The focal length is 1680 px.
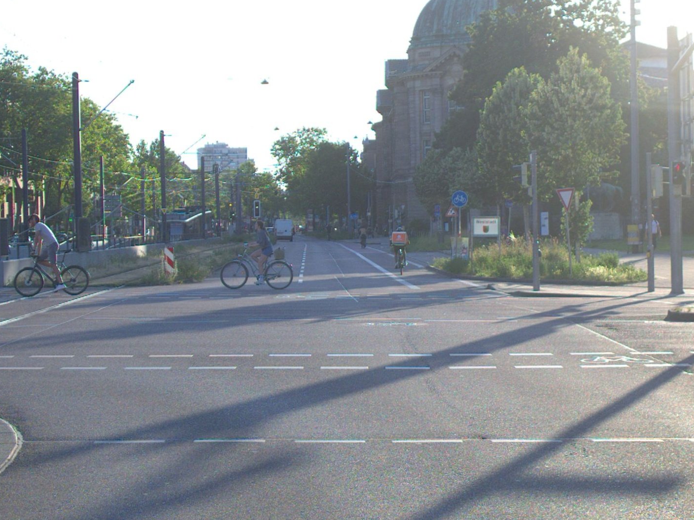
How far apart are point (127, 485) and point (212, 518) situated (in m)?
1.38

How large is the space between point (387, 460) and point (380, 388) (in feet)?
16.1

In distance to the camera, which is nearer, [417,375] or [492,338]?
[417,375]

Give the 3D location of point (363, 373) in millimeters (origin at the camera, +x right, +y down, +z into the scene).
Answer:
(177, 1187, 17761)

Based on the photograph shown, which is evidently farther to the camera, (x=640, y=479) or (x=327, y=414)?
(x=327, y=414)

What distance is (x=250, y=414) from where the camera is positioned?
13.8 m

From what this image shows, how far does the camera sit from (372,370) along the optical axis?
18113 millimetres

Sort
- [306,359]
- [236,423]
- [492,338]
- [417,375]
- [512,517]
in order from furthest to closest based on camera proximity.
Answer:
1. [492,338]
2. [306,359]
3. [417,375]
4. [236,423]
5. [512,517]

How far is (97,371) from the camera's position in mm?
17852

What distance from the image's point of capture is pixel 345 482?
1016 cm

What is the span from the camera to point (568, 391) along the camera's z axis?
51.8ft

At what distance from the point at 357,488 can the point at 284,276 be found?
33.0 meters

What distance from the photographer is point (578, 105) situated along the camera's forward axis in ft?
182

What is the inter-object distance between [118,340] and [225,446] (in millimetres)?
11044

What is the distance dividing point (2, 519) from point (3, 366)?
9864 millimetres

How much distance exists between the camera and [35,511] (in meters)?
9.18

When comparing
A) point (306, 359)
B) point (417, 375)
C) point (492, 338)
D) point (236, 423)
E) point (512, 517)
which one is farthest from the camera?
point (492, 338)

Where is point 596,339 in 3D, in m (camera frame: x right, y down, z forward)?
(3.31, 1.06, 22.35)

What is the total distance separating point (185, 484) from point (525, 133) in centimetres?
5991

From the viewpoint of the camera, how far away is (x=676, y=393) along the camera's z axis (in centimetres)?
1549

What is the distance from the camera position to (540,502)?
30.8 ft

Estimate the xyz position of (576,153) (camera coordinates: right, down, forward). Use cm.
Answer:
(752, -349, 5518)

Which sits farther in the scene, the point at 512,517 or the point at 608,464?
the point at 608,464
